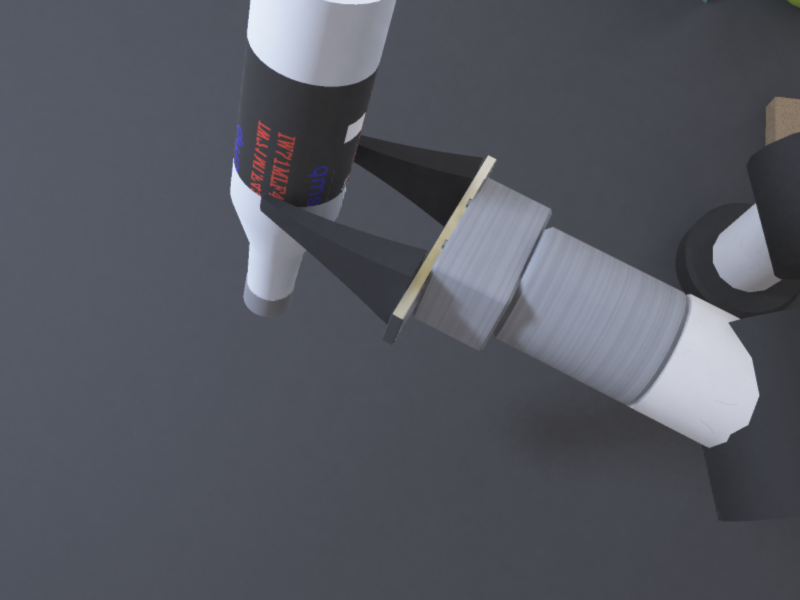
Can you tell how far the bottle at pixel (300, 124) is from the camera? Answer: 354 mm
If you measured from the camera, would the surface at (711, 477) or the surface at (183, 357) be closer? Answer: The surface at (711, 477)
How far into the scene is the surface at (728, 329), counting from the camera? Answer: 372 mm
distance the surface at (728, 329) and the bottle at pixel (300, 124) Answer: 220 mm
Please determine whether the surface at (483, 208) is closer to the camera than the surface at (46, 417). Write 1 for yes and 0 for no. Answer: 1
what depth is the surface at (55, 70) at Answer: 803 mm
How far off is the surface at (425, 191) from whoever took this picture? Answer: 429 mm
